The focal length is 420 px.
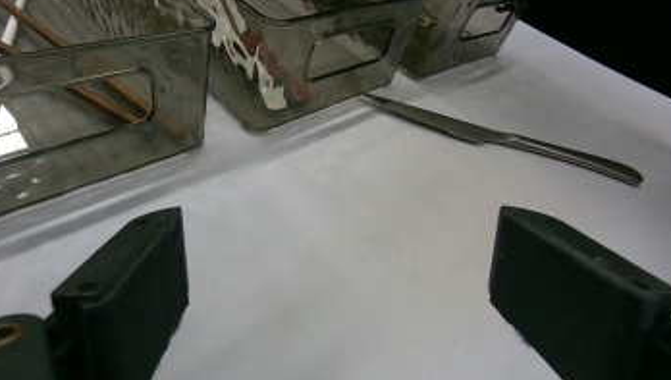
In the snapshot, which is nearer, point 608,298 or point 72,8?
point 608,298

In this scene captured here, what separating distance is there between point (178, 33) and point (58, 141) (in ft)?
0.319

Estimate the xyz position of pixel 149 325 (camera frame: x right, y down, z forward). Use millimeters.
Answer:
(-34, 25, 74)

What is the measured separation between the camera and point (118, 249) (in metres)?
0.074

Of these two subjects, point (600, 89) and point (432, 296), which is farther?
point (600, 89)

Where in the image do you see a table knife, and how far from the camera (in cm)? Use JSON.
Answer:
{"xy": [496, 137], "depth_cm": 33.2}

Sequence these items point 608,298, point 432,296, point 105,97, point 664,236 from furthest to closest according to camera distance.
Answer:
point 664,236, point 105,97, point 432,296, point 608,298

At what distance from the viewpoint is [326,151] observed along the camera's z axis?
276 mm

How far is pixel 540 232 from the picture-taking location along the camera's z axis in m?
0.087

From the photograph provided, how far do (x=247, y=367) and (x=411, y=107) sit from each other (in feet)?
0.766

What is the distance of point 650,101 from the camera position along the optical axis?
19.07 inches

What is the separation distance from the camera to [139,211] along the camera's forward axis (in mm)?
203

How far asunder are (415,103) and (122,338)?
0.316 metres

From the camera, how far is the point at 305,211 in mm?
234

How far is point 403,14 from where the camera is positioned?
29.5 centimetres

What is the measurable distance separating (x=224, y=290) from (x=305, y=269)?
0.042 m

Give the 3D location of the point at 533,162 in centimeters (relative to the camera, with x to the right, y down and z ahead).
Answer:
(15.1, -2.0, 33.2)

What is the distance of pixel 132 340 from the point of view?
0.220 feet
